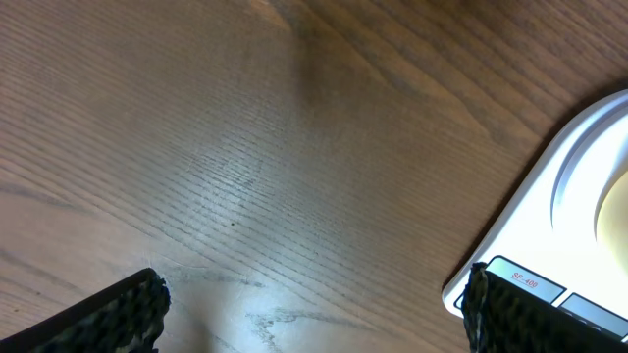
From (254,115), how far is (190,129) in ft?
0.152

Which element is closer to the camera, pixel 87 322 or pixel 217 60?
pixel 87 322

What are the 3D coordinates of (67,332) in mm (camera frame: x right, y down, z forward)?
(-50, 31, 63)

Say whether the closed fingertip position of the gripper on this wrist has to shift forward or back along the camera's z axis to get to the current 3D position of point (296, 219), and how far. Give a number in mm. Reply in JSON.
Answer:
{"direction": "forward", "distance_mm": 146}

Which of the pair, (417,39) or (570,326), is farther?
(417,39)

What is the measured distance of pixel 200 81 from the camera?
0.711ft

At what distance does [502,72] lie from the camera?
221 millimetres

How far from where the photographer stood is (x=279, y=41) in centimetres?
21.2

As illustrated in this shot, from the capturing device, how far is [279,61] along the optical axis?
0.215 m

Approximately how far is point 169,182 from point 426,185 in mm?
190

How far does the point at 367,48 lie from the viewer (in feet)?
0.704

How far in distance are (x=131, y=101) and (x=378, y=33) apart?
0.572 feet

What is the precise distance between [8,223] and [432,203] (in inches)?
12.55

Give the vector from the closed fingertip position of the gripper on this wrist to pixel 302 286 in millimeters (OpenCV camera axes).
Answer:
(-10, 54, 160)

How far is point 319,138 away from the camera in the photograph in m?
0.228

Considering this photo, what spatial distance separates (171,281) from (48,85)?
164 millimetres

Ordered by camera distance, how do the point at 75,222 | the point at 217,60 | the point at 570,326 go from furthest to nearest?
the point at 75,222
the point at 217,60
the point at 570,326

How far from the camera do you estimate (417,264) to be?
0.831 feet

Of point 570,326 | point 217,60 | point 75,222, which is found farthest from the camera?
point 75,222

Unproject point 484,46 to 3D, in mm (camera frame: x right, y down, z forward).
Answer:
(115, -90, 217)

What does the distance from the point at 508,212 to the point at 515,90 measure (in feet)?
0.286

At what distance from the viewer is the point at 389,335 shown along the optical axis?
269 millimetres

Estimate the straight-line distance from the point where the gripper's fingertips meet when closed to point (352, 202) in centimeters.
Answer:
14.8

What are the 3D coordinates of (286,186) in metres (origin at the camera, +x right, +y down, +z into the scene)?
(-0.022, 0.007, 0.235)

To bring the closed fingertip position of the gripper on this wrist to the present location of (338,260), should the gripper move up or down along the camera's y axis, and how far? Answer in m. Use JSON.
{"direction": "down", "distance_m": 0.032}

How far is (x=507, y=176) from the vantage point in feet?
0.782
